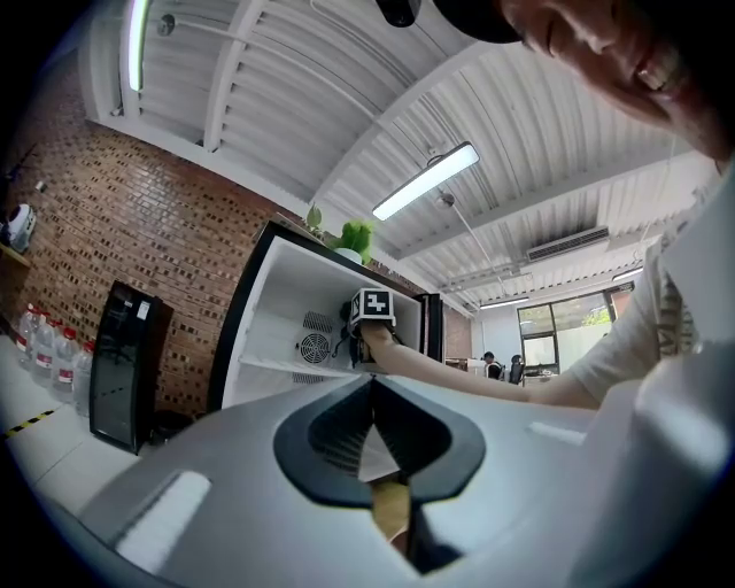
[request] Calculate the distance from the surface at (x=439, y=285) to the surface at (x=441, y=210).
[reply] 2.069 metres.
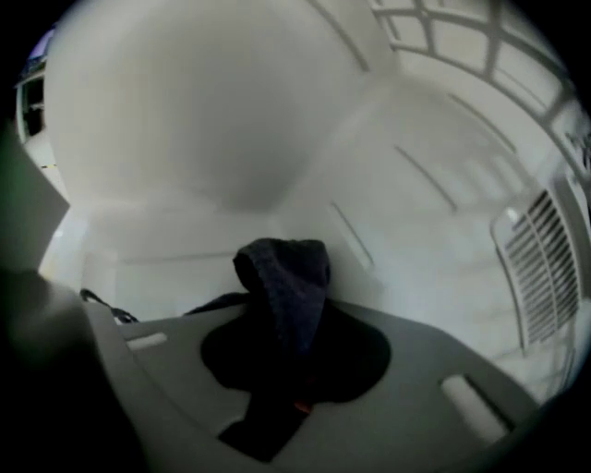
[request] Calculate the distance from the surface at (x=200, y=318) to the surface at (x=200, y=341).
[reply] 0.020 metres.
